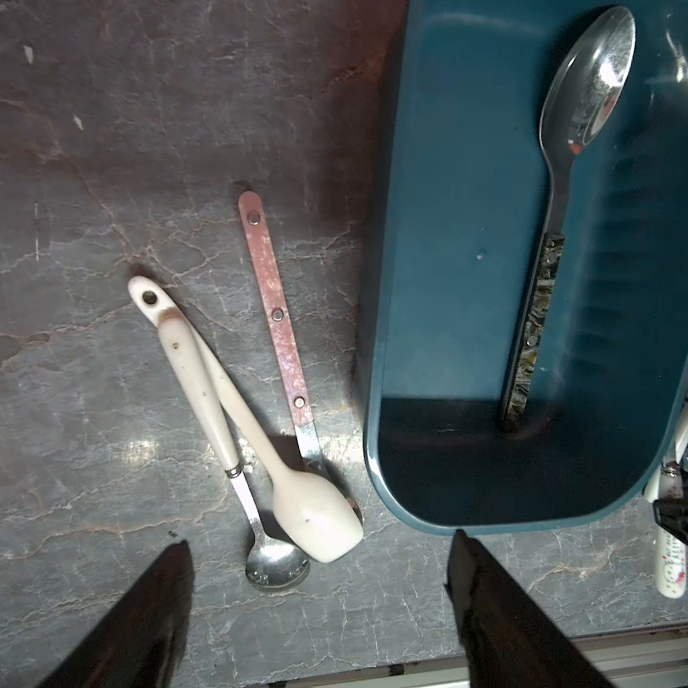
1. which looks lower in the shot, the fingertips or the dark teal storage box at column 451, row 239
the fingertips
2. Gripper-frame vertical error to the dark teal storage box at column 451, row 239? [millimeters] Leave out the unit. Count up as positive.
38
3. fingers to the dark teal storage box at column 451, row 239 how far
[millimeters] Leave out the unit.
174
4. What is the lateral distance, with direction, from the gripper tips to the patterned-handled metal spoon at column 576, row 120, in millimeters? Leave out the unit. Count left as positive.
-134
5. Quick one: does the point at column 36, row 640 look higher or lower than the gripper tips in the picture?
lower
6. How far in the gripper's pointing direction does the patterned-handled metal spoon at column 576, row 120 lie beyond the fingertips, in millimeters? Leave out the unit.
169
